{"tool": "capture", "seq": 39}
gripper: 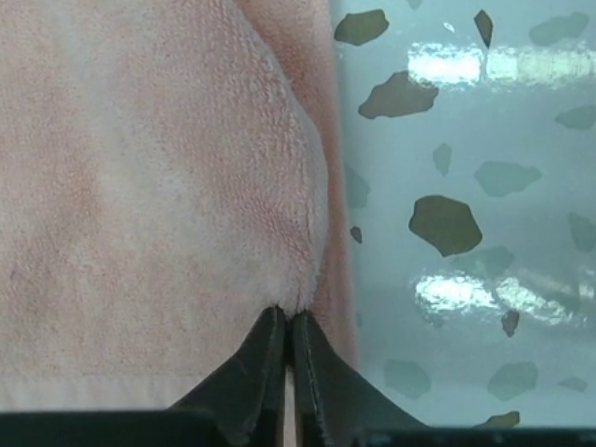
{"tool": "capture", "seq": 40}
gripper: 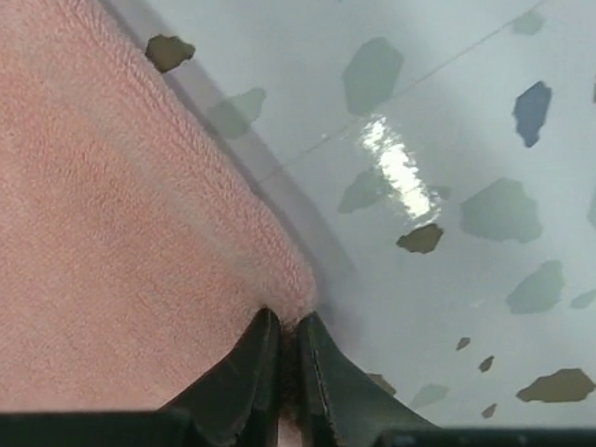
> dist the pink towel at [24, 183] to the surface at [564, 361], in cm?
around 16.6 centimeters
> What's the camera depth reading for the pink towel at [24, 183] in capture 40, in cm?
around 13.6 centimeters
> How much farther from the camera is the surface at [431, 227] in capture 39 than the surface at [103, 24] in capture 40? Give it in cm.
3.3 centimeters
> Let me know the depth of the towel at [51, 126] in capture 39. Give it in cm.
around 15.2 centimeters
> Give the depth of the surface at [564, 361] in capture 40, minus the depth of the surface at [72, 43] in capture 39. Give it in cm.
2.3 centimeters
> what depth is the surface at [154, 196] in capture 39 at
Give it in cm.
around 14.8 centimeters
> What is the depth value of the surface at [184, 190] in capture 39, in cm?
around 14.4 centimeters
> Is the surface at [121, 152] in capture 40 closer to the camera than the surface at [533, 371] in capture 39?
yes
